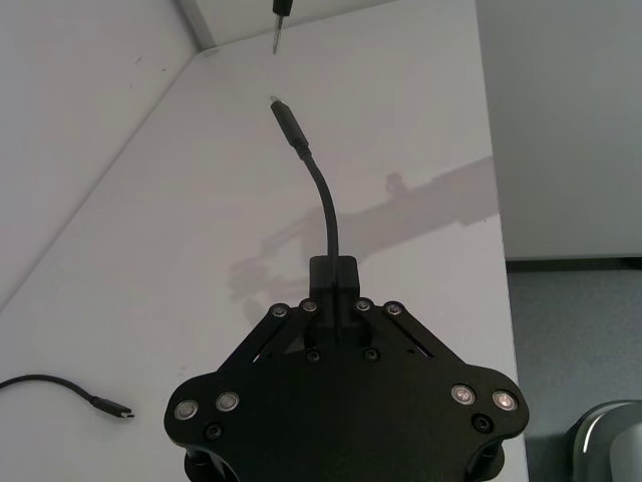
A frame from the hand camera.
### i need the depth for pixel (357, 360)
12.0cm

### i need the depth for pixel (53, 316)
41.2cm

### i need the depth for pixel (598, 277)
107.8cm

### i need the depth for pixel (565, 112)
77.4cm

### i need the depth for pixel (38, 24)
55.4cm

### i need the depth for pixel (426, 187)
37.6cm

